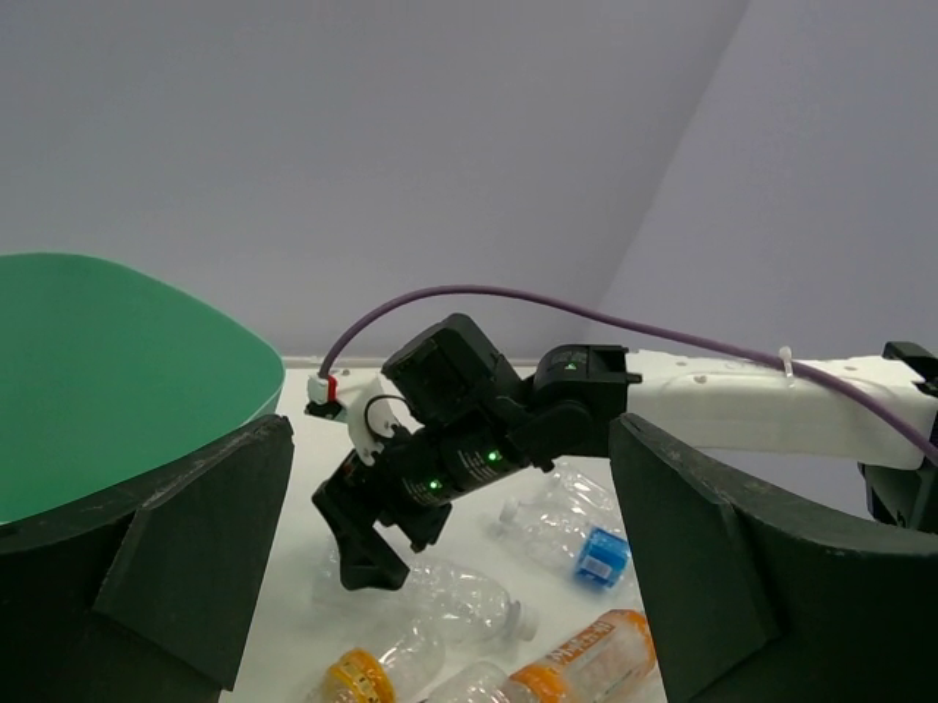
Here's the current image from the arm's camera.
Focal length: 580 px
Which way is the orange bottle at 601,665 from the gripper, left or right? Right
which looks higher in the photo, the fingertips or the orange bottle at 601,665 The fingertips
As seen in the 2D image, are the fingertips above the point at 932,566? Yes
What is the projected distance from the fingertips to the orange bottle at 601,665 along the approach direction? 0.9 in
